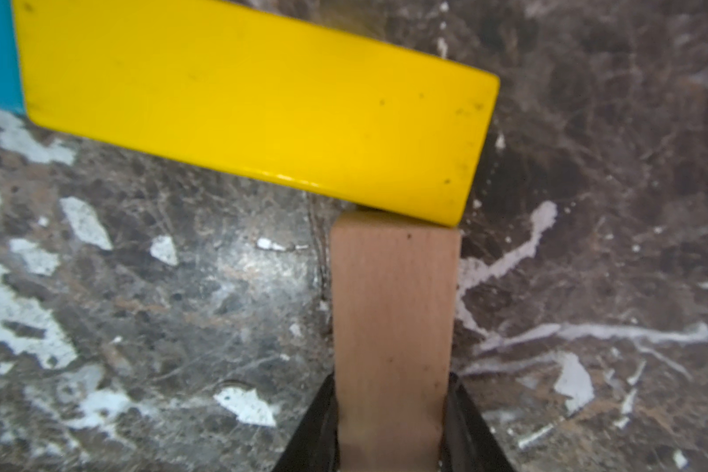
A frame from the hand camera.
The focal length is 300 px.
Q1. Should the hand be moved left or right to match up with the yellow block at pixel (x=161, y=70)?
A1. Left

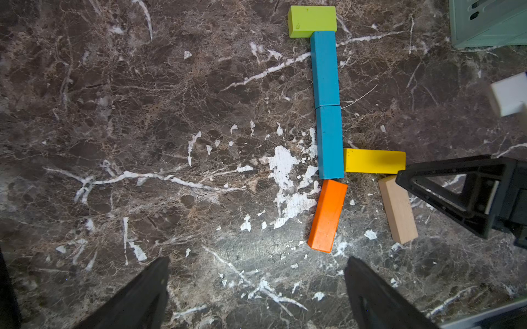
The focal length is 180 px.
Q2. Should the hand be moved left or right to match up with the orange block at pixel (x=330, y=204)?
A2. Right

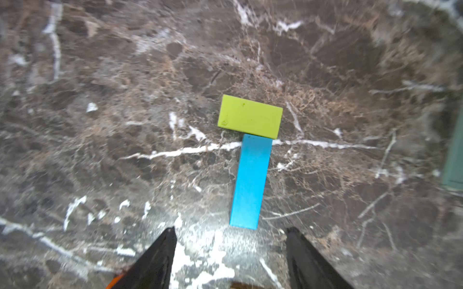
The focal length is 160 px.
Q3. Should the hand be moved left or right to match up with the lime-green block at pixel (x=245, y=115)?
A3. Right

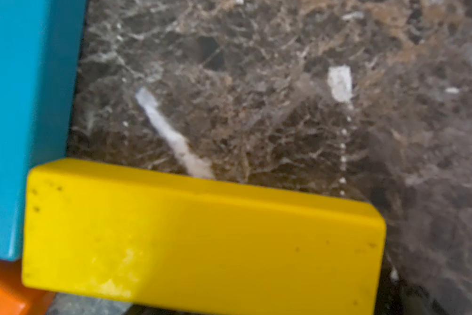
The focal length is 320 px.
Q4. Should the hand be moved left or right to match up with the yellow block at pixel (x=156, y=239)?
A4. Left

